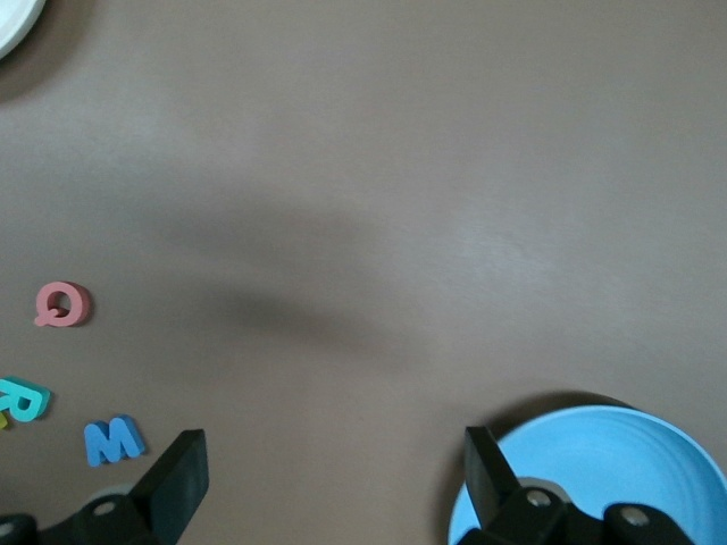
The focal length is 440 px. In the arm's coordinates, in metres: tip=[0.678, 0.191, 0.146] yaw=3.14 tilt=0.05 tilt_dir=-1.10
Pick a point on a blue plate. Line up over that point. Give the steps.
Blue plate: pixel (613, 466)
Going straight down, the gripper lands at: (353, 343)
Error right in the picture ≈ 0.188 m
Error up in the picture ≈ -0.094 m
Picture right, in the arm's axes = (cos(yaw), sin(yaw)) = (cos(3.14), sin(3.14)) = (-1.000, 0.002)
Picture up, in the arm's axes = (-sin(yaw), cos(yaw)) = (-0.002, -1.000)
Move = error right * picture right + error up * picture up = 0.188 * (-1.000, 0.002) + (-0.094) * (-0.002, -1.000) = (-0.188, 0.094) m
Goal = tip + move = (0.678, 0.191) + (-0.188, 0.094) = (0.490, 0.285) m
Length of the move = sqrt((-0.188)^2 + 0.094^2) = 0.210 m
Lined up to begin with (within 0.02 m)? 0.210 >= 0.02, so no
